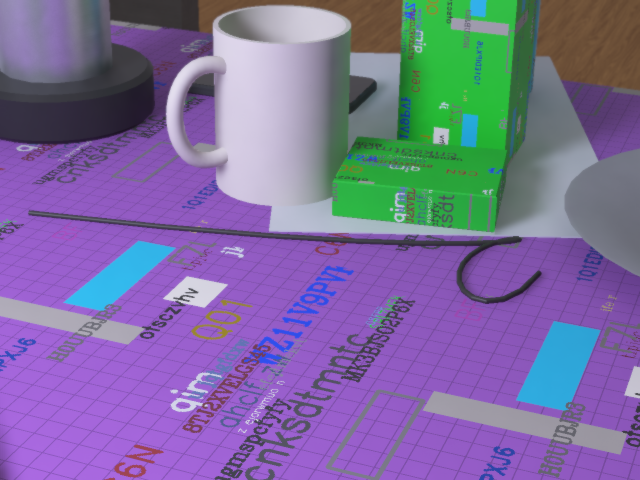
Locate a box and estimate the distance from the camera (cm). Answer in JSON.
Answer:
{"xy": [421, 184], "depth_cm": 75.8}

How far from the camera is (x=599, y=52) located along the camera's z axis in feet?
12.159

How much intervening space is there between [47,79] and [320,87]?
0.718ft

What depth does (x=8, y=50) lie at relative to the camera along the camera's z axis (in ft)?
2.876

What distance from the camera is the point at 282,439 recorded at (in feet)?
1.846

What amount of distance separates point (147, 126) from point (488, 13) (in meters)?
0.256

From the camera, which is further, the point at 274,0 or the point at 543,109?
the point at 274,0

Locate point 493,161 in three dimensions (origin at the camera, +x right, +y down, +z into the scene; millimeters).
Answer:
(105, -48, 792)

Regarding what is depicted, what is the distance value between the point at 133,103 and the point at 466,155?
23.8 centimetres

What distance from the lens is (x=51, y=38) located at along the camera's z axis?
2.833ft

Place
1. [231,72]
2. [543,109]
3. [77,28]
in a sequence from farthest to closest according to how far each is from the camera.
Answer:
1. [543,109]
2. [77,28]
3. [231,72]

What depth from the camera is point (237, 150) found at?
2.550ft

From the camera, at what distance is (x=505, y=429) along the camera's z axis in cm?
57.2

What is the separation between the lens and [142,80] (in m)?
0.894

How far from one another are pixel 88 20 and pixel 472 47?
0.852ft

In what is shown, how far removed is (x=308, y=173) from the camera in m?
0.778

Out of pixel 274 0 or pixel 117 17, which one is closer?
pixel 117 17

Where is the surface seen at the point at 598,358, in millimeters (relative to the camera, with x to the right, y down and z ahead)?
(134, 57, 629)
